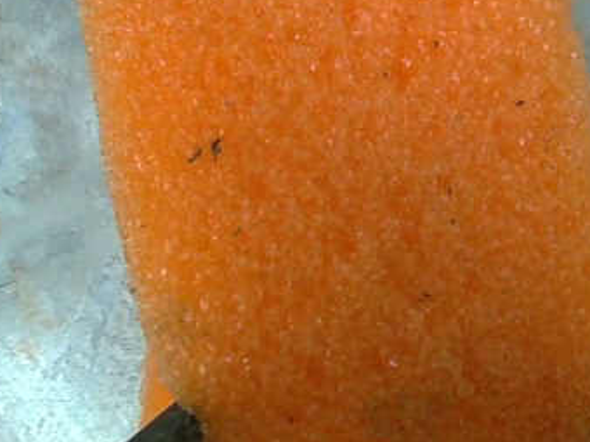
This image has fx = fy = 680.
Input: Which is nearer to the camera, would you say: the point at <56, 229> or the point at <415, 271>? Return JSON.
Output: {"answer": "point at <415, 271>"}
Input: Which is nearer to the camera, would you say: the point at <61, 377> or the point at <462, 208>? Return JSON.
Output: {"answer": "point at <462, 208>"}
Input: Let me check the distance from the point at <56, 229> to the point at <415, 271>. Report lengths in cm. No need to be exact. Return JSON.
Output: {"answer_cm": 12}
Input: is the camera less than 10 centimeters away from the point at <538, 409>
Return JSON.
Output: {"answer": true}
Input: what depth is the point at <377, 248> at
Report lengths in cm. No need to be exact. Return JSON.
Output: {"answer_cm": 9}
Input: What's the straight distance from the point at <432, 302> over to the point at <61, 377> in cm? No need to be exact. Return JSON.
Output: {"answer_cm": 12}
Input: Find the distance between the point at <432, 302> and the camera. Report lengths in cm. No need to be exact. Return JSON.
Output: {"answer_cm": 9}
